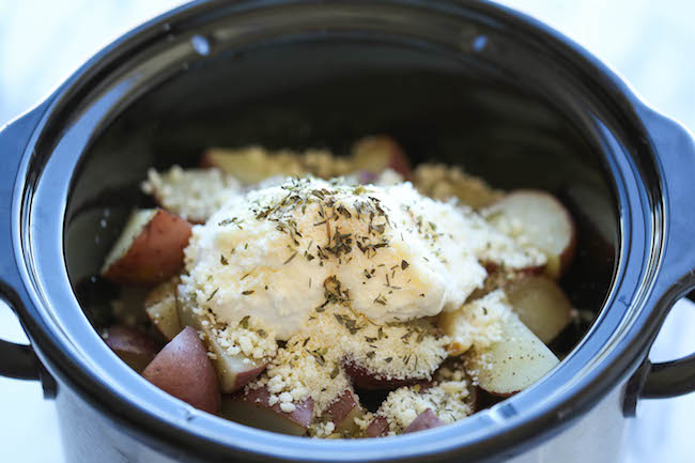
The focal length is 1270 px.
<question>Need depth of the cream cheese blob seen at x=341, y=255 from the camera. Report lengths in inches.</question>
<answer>I'd say 23.3 in.</answer>
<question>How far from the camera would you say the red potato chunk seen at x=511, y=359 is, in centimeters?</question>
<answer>Depth: 59.7 cm.</answer>
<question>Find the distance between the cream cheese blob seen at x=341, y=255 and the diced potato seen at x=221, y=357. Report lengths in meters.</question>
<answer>Close to 0.073 m.</answer>
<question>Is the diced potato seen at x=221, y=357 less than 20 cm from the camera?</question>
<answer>No.</answer>
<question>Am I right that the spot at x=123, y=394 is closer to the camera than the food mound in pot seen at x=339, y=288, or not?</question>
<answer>Yes.</answer>
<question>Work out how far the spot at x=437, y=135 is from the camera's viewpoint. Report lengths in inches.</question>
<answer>Approximately 29.9 in.</answer>
